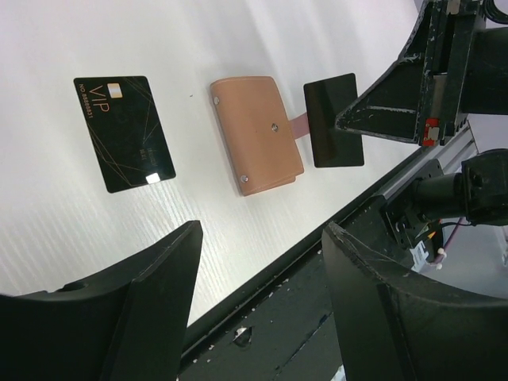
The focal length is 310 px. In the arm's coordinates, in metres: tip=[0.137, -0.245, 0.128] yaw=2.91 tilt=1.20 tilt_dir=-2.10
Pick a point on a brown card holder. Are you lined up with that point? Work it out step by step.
Brown card holder: pixel (251, 111)
Going straight down, the gripper lands at: (170, 242)
Gap right in the image ~ 0.060 m
Gap up in the image ~ 0.121 m
Image right, in the arm's axes = (cos(yaw), sin(yaw)) = (cos(2.91), sin(2.91)) = (-0.973, 0.230)
Image up, in the arm's axes = (-sin(yaw), cos(yaw)) = (-0.230, -0.973)
Move = gap right * image right + gap up * image up = 0.060 * (-0.973, 0.230) + 0.121 * (-0.230, -0.973) = (-0.086, -0.104) m
Target = tip + move = (0.137, -0.245) + (-0.086, -0.104) = (0.051, -0.349) m
Distance to move = sqrt((-0.086)**2 + (-0.104)**2) = 0.135 m
Lined up (within 0.02 m)? 0.135 >= 0.02, so no
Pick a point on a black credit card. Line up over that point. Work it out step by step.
Black credit card: pixel (122, 119)
Going straight down, the gripper lands at: (170, 242)
Gap right in the image ~ -0.045 m
Gap up in the image ~ 0.090 m
Image right, in the arm's axes = (cos(yaw), sin(yaw)) = (cos(2.91), sin(2.91)) = (-0.973, 0.230)
Image up, in the arm's axes = (-sin(yaw), cos(yaw)) = (-0.230, -0.973)
Move = gap right * image right + gap up * image up = -0.045 * (-0.973, 0.230) + 0.090 * (-0.230, -0.973) = (0.023, -0.098) m
Target = tip + move = (0.137, -0.245) + (0.023, -0.098) = (0.160, -0.343) m
Distance to move = sqrt(0.023**2 + (-0.098)**2) = 0.101 m
Lined up to begin with (within 0.02 m)? 0.101 >= 0.02, so no
